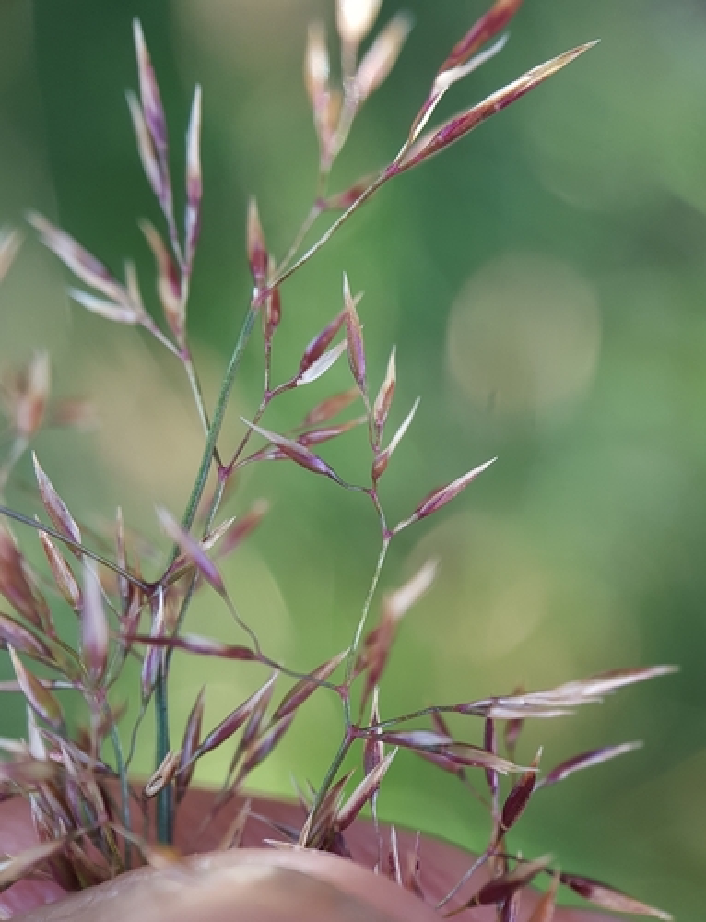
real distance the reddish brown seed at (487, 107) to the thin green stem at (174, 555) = 1.1 cm
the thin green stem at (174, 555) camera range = 2.6 cm
